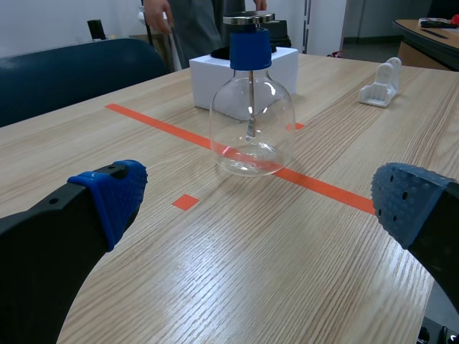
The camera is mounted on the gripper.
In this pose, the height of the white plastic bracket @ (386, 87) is 6 cm.
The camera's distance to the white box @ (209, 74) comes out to 43 cm.
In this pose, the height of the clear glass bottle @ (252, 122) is 10 cm.
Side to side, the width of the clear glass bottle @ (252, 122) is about 9 cm.
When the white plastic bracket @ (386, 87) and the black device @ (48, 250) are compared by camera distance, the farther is the white plastic bracket.
